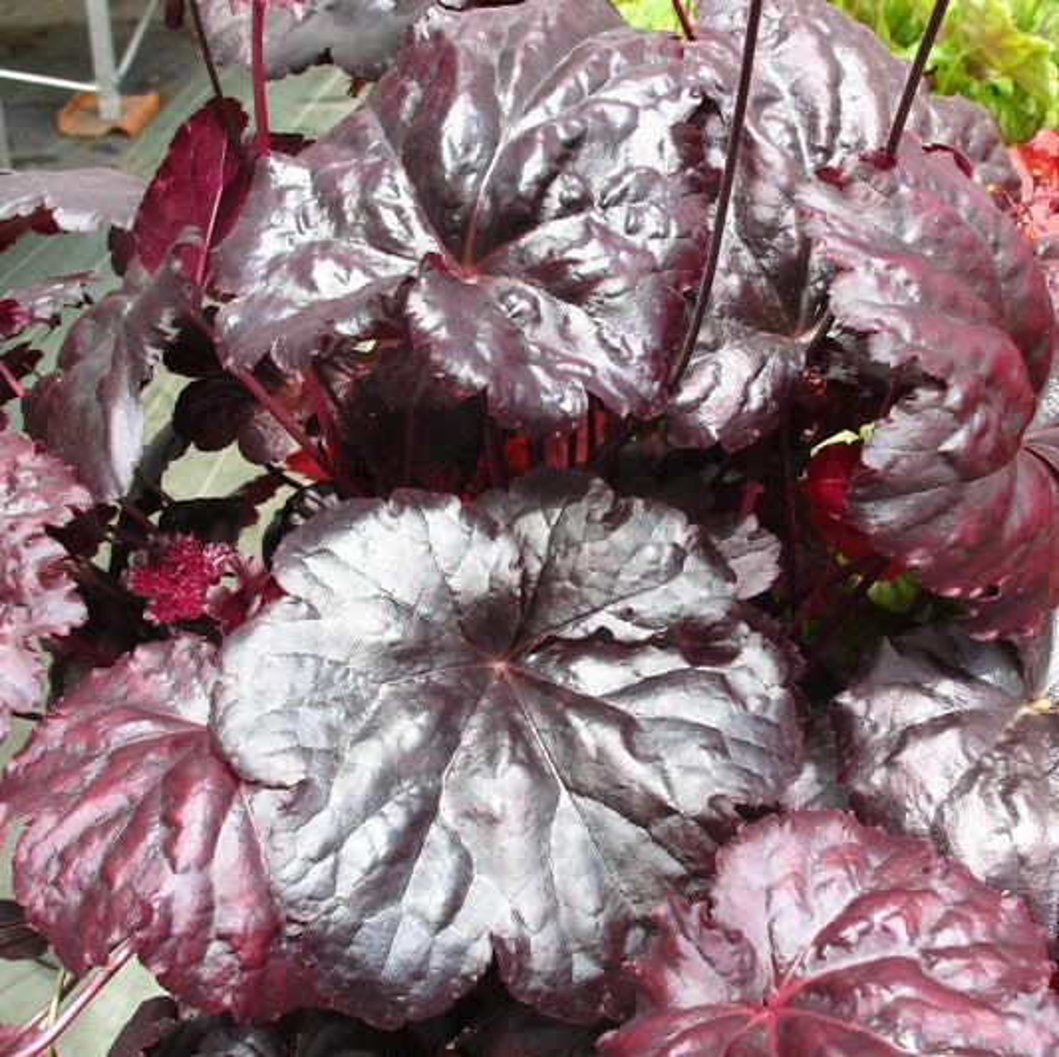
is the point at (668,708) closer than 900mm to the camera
Yep.

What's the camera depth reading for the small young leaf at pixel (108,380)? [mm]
403

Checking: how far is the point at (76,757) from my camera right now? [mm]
381

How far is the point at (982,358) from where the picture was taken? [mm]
364

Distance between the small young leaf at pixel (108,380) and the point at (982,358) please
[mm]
184

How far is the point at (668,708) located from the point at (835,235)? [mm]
99

